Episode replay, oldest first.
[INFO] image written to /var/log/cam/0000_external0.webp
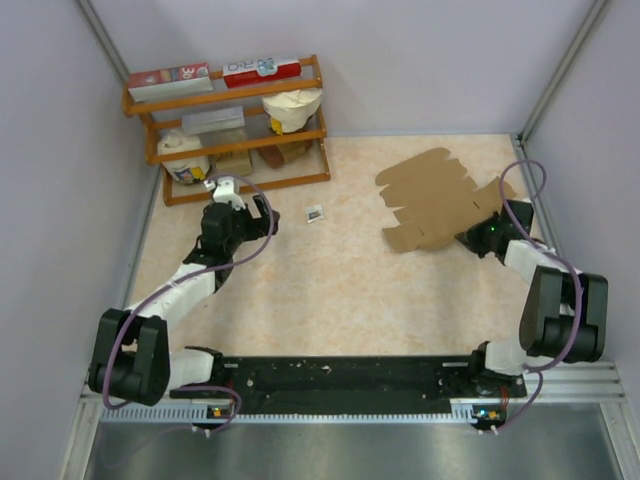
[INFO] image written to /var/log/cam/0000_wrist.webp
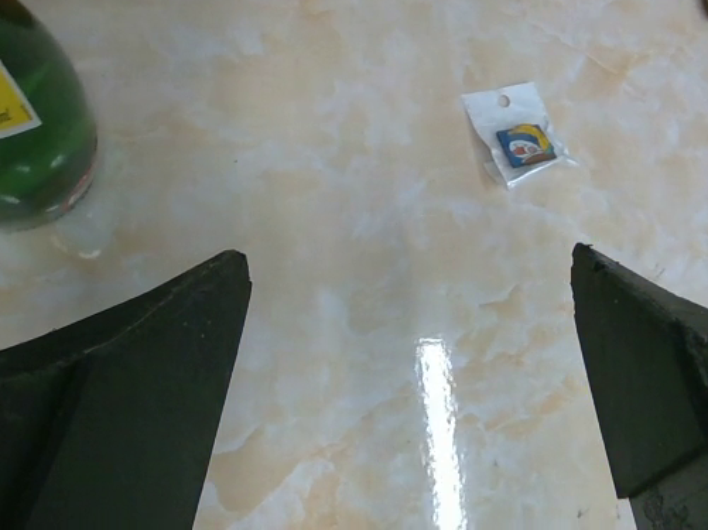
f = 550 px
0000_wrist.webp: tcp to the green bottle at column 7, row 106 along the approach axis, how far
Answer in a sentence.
Depth-wise, along the approach, the green bottle at column 7, row 106 lies in front of the fingers by 1.0 inches.
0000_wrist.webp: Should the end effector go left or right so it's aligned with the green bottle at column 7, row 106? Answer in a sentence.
With respect to the fingers, the green bottle at column 7, row 106 is located on the left.
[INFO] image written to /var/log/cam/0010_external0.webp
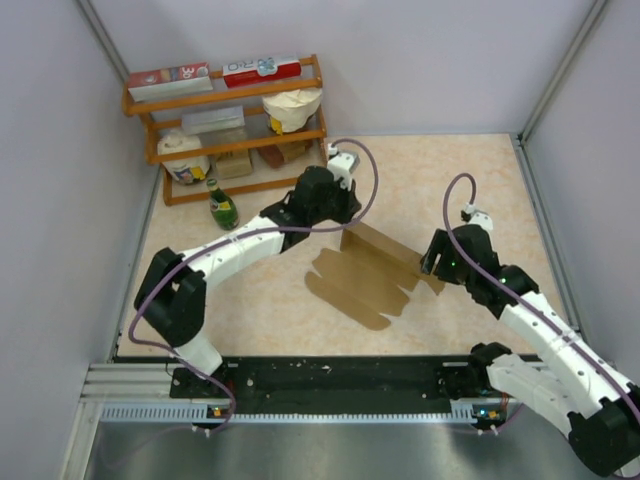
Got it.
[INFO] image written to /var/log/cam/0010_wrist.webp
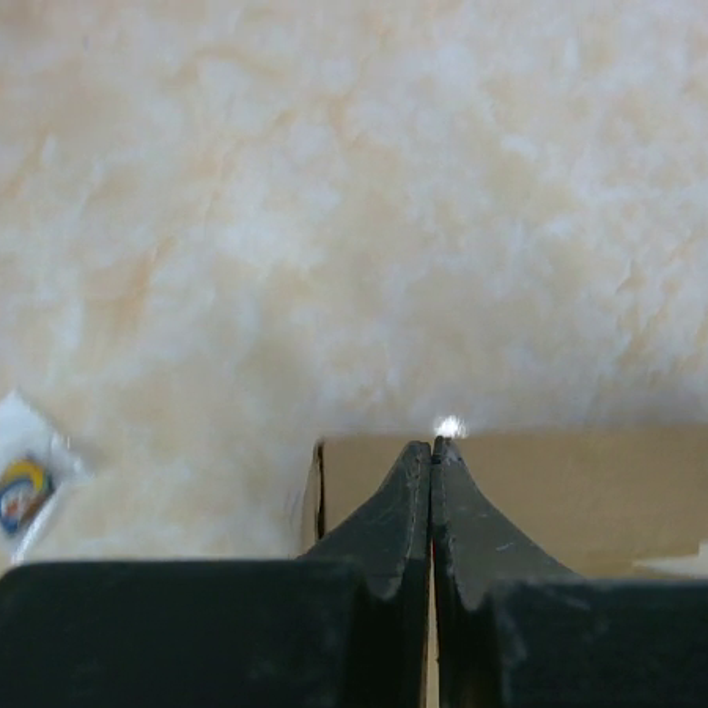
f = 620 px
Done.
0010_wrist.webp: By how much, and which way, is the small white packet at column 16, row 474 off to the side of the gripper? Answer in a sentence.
Seen from the wrist camera, the small white packet at column 16, row 474 is offset from the fingertips by 7.2 inches to the left.
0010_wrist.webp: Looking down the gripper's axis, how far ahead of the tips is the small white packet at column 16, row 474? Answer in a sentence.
The approach depth from the fingertips to the small white packet at column 16, row 474 is about 2.3 inches.
